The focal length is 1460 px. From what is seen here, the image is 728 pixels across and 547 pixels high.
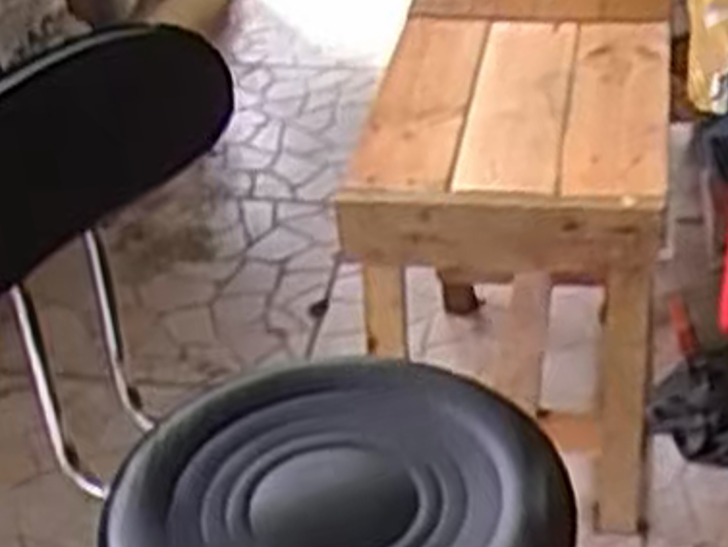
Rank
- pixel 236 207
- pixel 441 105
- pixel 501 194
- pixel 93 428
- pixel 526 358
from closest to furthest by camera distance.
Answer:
pixel 501 194, pixel 441 105, pixel 526 358, pixel 93 428, pixel 236 207

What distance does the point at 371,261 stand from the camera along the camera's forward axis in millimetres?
1401

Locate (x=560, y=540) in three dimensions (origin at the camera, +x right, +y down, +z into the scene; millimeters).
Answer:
(128, 173, 954)

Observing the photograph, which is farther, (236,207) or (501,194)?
(236,207)

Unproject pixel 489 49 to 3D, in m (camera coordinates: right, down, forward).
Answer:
(0.140, -0.250, 1.621)

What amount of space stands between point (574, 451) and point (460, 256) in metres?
0.313

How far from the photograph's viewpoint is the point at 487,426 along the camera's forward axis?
3.404 ft

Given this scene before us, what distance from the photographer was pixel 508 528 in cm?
97.5

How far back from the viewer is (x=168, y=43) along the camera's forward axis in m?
1.044

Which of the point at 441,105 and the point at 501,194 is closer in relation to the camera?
the point at 501,194

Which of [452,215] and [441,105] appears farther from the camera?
[441,105]

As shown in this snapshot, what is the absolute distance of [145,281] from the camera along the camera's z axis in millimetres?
1968

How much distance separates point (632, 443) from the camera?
1542 mm

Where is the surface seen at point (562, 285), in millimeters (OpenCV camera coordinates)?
(251, 14, 1841)

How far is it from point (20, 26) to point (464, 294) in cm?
69.4

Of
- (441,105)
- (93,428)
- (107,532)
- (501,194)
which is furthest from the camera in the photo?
(93,428)

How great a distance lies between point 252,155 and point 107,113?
4.078ft

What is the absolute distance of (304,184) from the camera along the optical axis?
2142mm

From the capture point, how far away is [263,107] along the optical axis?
2388mm

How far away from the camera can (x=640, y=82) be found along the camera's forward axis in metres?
1.469

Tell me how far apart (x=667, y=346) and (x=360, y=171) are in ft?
1.807

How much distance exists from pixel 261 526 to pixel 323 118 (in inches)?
54.62

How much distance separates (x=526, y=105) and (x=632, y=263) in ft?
0.715
